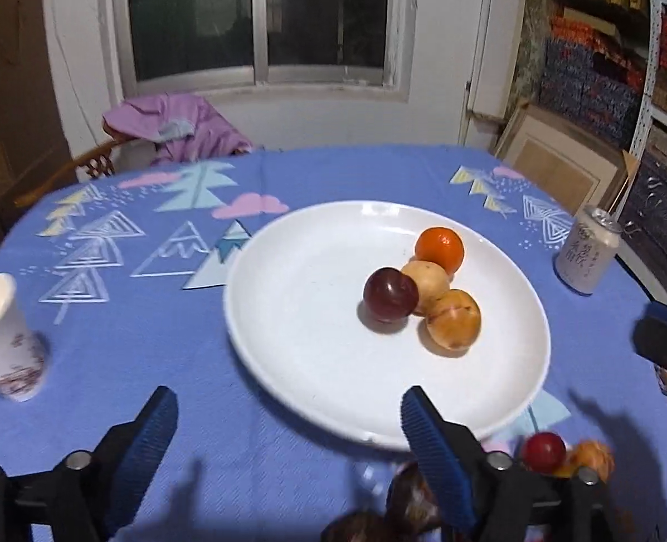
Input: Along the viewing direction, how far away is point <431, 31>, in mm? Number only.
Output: 1104
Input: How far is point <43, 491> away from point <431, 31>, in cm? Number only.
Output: 155.3
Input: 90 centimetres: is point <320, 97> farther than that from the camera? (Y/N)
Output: Y.
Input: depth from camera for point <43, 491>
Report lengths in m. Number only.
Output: 0.045
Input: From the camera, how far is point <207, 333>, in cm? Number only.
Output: 24.5
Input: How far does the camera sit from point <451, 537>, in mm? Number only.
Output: 135
